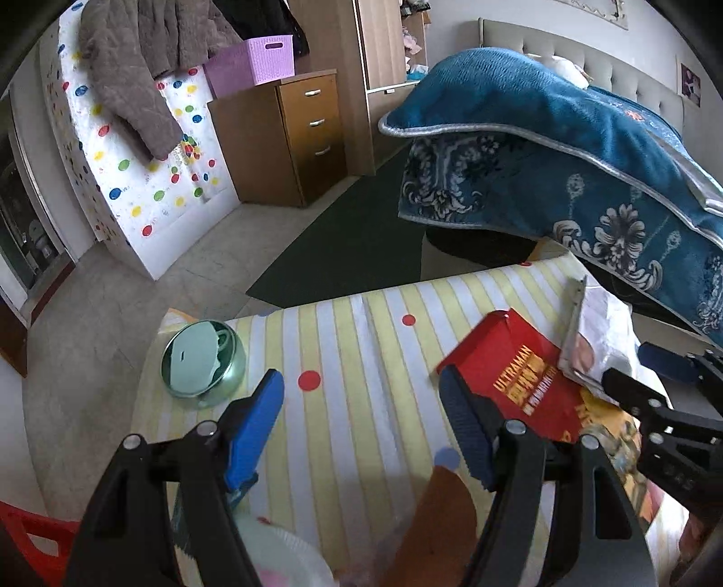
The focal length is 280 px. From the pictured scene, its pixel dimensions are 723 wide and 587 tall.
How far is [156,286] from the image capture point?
0.969 meters

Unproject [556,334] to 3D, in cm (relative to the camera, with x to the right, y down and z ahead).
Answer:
(14.7, 2.2, 17.1)

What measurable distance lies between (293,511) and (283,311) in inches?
5.75

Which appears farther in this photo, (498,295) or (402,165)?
(402,165)

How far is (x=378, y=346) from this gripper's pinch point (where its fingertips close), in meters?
0.057

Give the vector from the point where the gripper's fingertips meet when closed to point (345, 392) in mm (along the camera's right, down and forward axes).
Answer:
(-9, 19, 35)

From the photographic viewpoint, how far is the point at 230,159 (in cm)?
109.6

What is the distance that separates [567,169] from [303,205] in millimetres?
1076

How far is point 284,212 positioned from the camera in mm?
1173

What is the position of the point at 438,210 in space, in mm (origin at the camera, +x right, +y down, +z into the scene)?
(113, -136, 373)

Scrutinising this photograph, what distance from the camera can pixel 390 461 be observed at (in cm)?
13.4

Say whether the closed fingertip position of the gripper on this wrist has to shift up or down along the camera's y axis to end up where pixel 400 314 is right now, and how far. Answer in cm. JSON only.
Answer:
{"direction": "up", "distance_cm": 2.8}

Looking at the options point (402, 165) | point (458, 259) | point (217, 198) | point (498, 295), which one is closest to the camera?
point (498, 295)

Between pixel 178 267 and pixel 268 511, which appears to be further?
pixel 178 267

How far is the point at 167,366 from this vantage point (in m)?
0.161

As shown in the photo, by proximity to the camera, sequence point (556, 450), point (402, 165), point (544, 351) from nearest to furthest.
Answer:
point (556, 450), point (544, 351), point (402, 165)

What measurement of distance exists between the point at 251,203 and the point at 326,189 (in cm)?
40.0

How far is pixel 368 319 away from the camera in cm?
20.1

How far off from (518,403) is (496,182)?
285 millimetres

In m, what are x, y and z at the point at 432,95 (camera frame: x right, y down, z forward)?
(0.076, -0.222, 0.226)

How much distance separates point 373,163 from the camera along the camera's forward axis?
4.125ft

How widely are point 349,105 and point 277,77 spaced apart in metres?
0.366

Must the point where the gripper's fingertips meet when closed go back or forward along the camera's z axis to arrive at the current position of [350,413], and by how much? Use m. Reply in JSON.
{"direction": "forward", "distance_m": 0.025}

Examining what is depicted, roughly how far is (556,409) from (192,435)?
18.6cm

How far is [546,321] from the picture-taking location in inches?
7.09

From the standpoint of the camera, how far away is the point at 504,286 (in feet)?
0.680

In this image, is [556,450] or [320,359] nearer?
[556,450]
